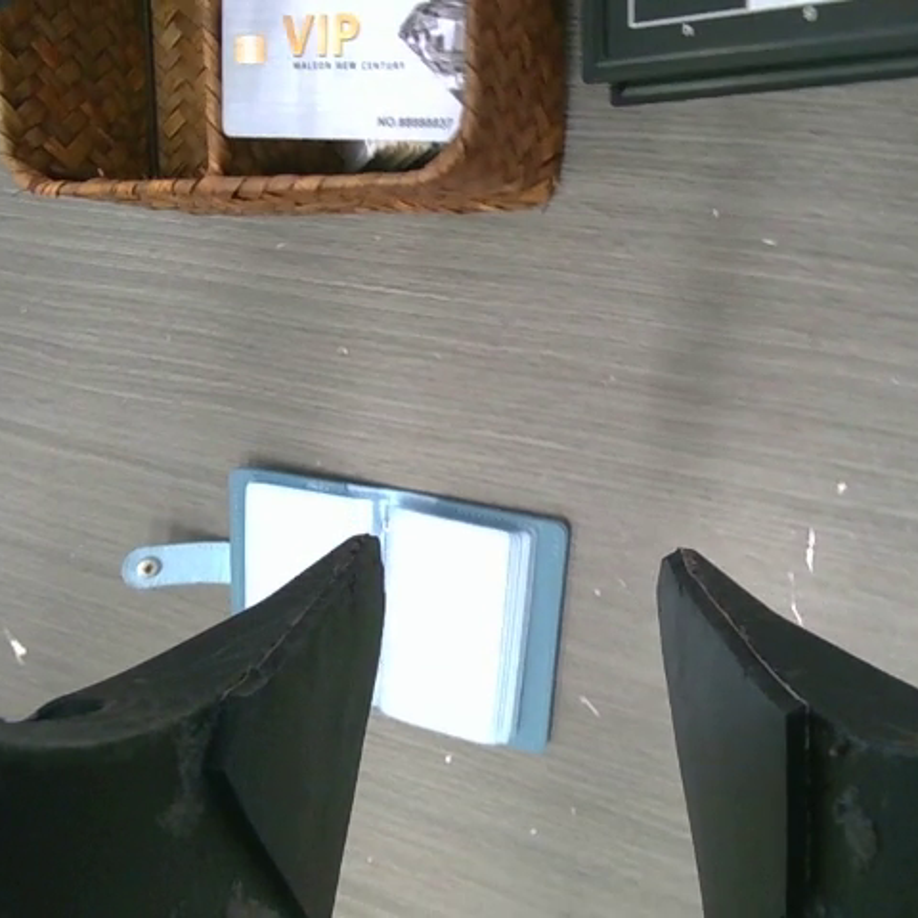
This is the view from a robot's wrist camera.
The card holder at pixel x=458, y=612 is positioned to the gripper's left.
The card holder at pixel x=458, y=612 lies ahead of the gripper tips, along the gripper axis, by 90mm.
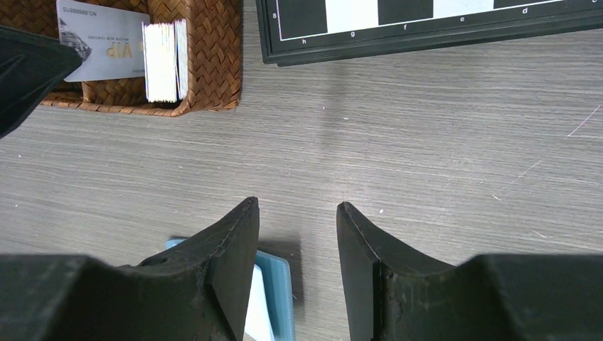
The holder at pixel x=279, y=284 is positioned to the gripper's left.
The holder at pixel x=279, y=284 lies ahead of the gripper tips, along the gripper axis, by 20mm.
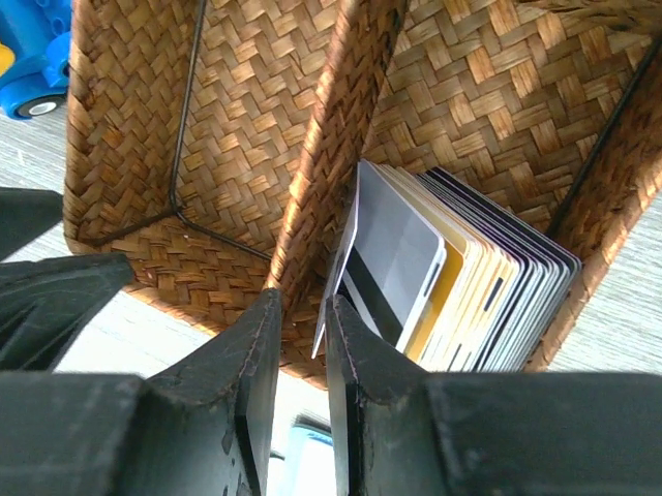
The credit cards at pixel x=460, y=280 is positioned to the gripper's right.
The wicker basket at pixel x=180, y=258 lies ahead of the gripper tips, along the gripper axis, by 56mm.
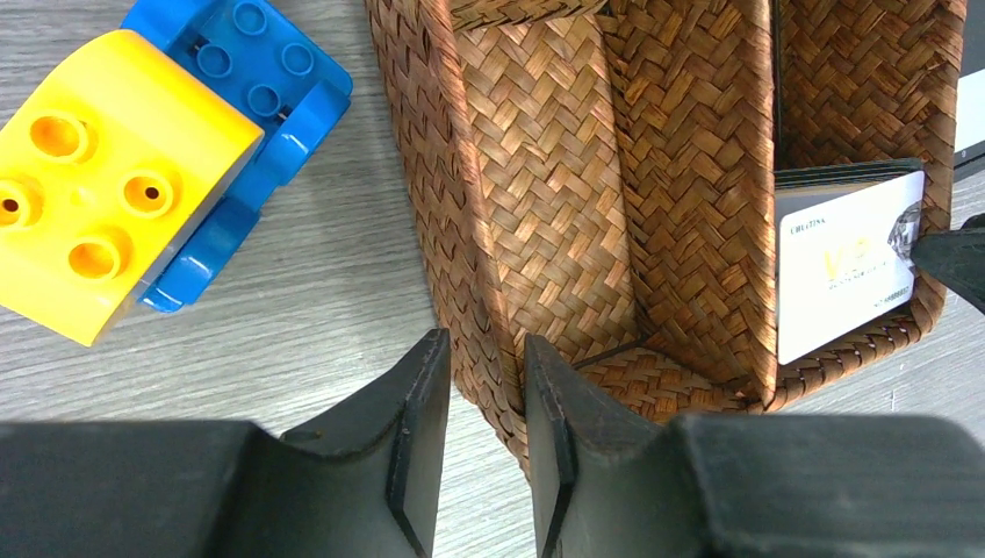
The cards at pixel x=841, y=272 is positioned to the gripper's right.
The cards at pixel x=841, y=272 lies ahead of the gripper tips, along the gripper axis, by 37mm.
